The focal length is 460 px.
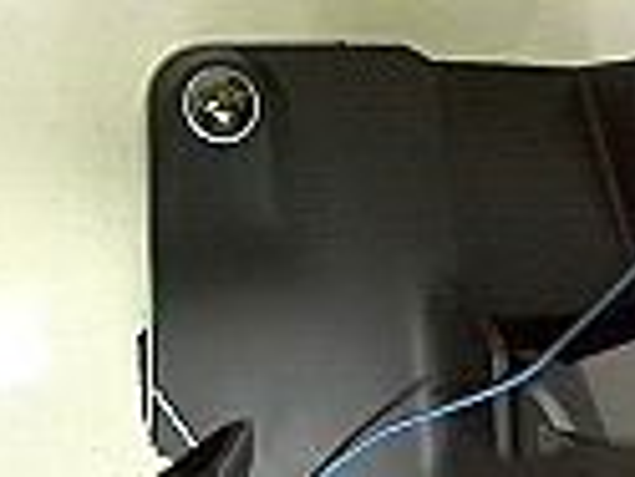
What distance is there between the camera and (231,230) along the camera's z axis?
0.32 meters

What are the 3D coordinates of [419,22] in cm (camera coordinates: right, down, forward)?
(14.7, -31.4, 67.2)

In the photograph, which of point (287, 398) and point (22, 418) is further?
point (22, 418)

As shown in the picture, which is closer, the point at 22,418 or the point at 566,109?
the point at 566,109

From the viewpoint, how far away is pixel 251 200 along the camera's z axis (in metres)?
0.33

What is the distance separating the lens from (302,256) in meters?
0.33

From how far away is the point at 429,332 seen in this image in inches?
12.87

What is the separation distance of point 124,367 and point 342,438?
37.0cm

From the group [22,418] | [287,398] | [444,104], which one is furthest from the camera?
[22,418]

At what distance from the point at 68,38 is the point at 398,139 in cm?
47.7

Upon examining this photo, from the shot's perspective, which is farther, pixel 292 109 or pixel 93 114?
pixel 93 114

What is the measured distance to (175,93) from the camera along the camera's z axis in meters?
0.32

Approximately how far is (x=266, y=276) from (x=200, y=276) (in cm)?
4.5

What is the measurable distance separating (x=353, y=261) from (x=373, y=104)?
12.1cm

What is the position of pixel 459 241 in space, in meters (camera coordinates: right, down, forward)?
(0.117, 0.002, 0.381)

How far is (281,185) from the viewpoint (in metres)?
0.33

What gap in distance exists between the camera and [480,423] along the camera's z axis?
312 mm

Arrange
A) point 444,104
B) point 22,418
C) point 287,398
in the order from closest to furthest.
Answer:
1. point 287,398
2. point 444,104
3. point 22,418

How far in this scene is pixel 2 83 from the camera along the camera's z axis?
56.7 centimetres

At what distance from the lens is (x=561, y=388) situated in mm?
281

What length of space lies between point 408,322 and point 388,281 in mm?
32

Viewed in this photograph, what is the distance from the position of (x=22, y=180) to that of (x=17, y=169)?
0.54 inches

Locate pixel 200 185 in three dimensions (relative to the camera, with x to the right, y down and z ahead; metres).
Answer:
(-0.082, -0.037, 0.322)
